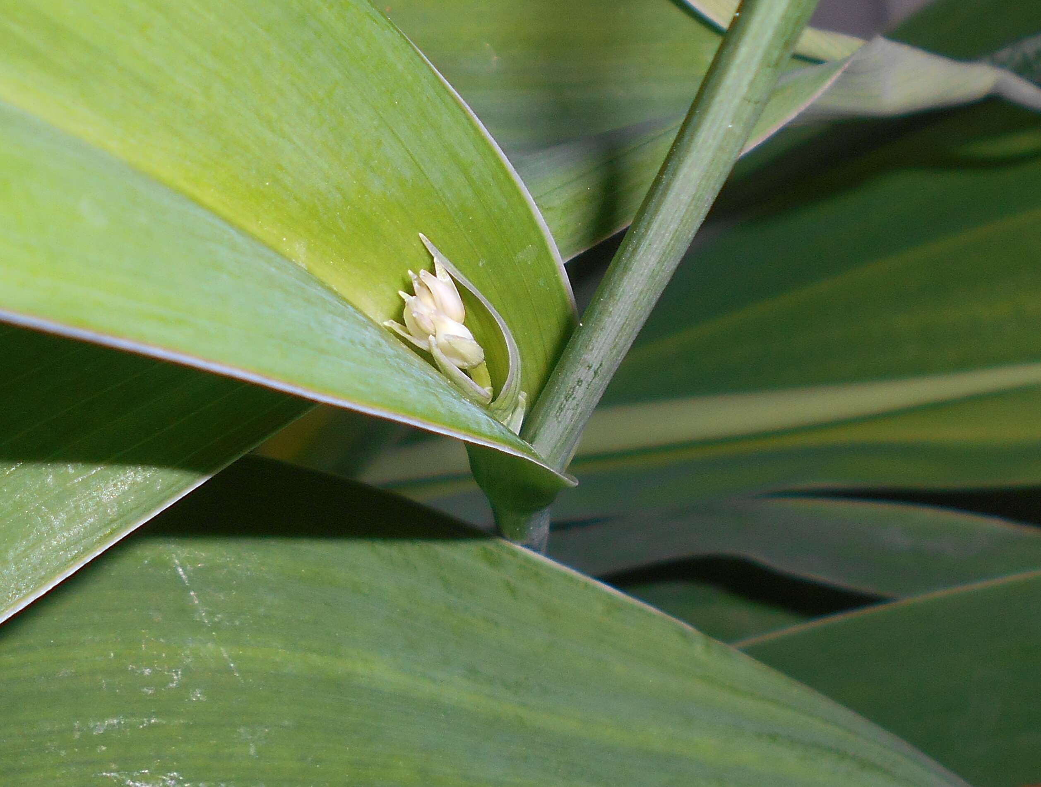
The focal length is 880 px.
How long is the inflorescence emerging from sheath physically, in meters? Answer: 0.030 m
